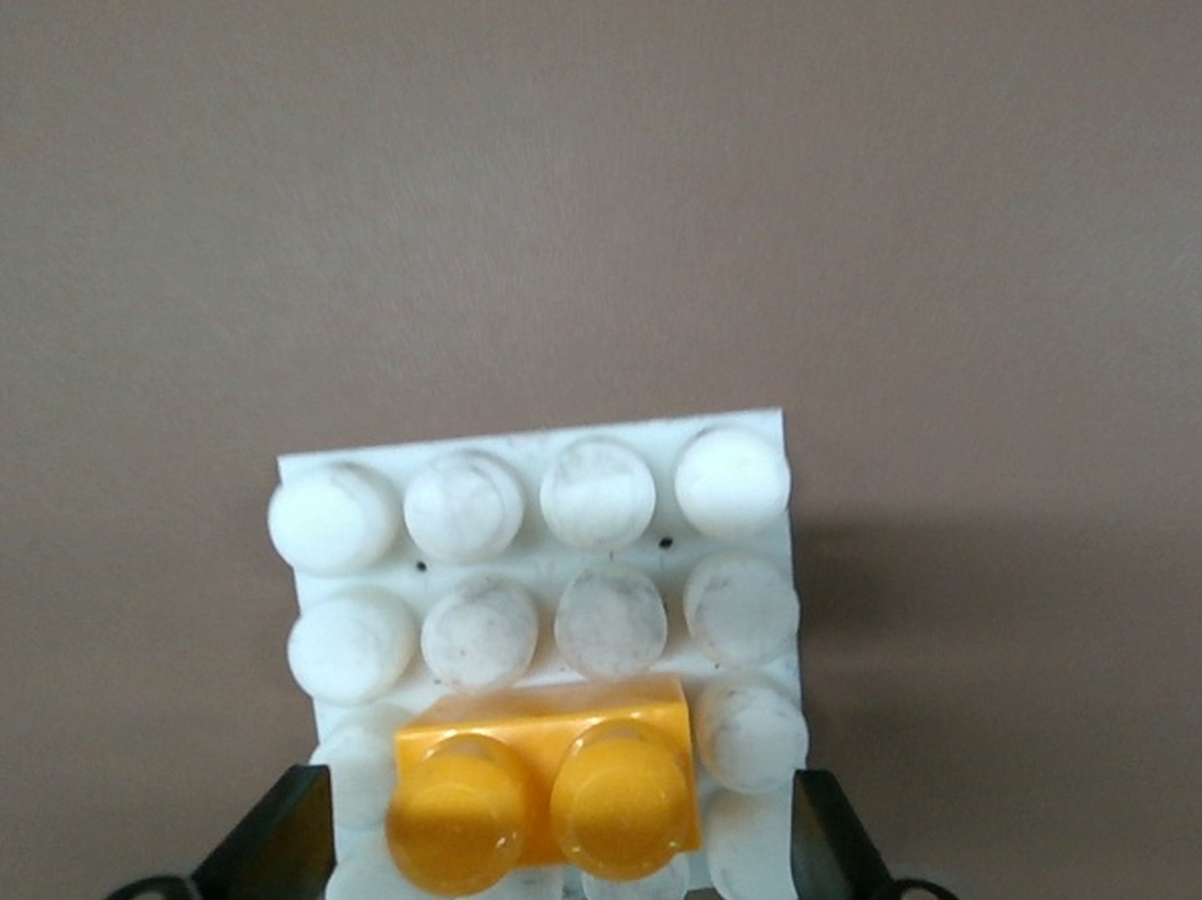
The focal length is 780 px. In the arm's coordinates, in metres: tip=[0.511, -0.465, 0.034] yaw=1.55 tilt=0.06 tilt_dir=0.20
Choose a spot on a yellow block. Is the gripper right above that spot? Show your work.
Yellow block: at (544, 780)
Going straight down, the gripper lands at: (565, 787)
Error right in the picture ≈ -0.004 m
Error up in the picture ≈ 0.003 m
Picture right, in the arm's axes = (cos(yaw), sin(yaw)) = (cos(1.55), sin(1.55)) = (0.021, 1.000)
Picture up, in the arm's axes = (-sin(yaw), cos(yaw)) = (-1.000, 0.021)
Move = error right × picture right + error up × picture up = -0.004 × (0.021, 1.000) + 0.003 × (-1.000, 0.021) = (-0.003, -0.004) m
Goal = tip + move = (0.511, -0.465) + (-0.003, -0.004) = (0.508, -0.469) m
Length of the move = √((-0.003)² + (-0.004)²) = 0.005 m
Lined up (within 0.02 m)? 0.005 < 0.02, so yes
